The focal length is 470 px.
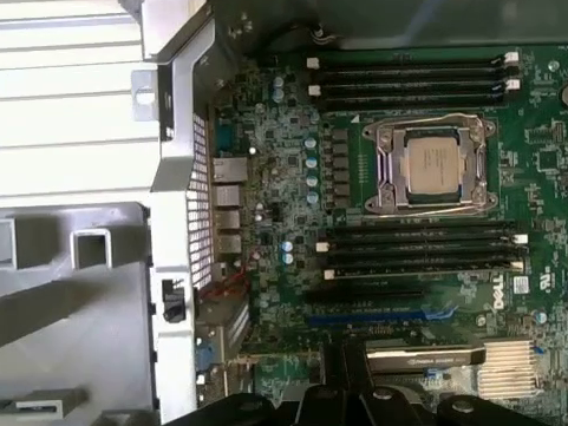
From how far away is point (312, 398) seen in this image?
105 millimetres

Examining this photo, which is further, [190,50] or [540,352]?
[540,352]

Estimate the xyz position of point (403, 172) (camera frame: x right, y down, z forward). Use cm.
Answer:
(9.0, -3.0, 34.7)

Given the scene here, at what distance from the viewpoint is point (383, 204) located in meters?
0.350

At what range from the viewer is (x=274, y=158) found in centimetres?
35.7

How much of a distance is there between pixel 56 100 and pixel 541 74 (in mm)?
389

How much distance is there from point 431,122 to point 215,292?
20.4 centimetres

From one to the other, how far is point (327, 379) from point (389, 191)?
0.247 metres

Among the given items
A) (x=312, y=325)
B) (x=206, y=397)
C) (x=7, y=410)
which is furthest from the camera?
(x=7, y=410)

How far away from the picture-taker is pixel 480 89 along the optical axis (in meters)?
0.346

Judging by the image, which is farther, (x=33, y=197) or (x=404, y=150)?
(x=33, y=197)

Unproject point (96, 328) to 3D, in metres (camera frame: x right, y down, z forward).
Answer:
(-0.151, 0.094, 0.382)

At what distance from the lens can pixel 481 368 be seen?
34.5 cm

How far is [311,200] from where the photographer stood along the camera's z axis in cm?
35.1

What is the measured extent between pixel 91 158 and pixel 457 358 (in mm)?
317

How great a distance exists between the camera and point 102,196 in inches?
15.28

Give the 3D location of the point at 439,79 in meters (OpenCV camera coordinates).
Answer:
(0.119, -0.102, 0.348)

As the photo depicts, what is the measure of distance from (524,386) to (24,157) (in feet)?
1.443

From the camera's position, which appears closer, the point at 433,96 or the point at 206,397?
the point at 206,397

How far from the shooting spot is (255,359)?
0.293 m

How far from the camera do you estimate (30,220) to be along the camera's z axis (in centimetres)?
36.0

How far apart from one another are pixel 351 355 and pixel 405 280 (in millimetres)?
231

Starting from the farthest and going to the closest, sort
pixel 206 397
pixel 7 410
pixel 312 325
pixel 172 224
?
pixel 7 410
pixel 312 325
pixel 206 397
pixel 172 224
